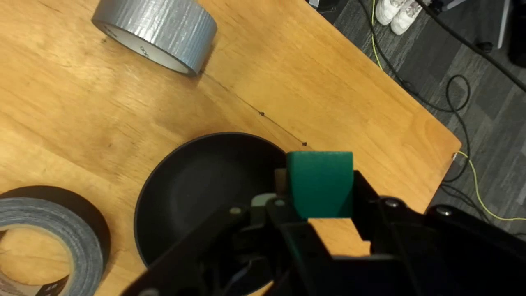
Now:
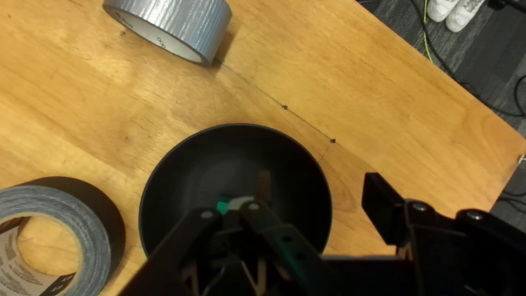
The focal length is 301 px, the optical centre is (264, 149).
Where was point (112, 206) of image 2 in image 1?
[97, 213]
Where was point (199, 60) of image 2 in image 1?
[186, 71]
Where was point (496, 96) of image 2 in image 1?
[431, 94]
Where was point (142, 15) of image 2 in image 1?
[138, 33]
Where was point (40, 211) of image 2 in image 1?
[27, 222]
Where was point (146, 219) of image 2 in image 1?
[140, 224]
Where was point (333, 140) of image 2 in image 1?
[304, 143]
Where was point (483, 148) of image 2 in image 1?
[426, 147]
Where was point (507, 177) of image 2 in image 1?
[444, 171]
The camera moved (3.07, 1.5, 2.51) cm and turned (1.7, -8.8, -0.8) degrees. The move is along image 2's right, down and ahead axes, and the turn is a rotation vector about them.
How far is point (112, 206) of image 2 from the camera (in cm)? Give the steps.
Match in image 1: (97, 213)
Lens distortion: small
Without the rotation = (97, 213) rotated by (-1.7, 8.8, 0.8) degrees = (151, 216)
Disparity in x = 151 − 112 = 39 px
Pixels from centre = 151 − 264 = -113 px
Depth = (focal length × move right − pixels from centre × move ahead) ÷ disparity = (301 × 3.07 − (-113) × 2.51) ÷ 39 = (924.07 − (-283.63)) ÷ 39 = 1207.7 ÷ 39 = 31.0 cm
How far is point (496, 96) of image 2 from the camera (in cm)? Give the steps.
Match in image 1: (431, 94)
Lens distortion: small
Without the rotation = (431, 94) rotated by (-1.7, 8.8, 0.8) degrees = (497, 101)
Disparity in y = 101 − 96 = 5 px, too small to triangulate
Depth ≈ 139.7 cm
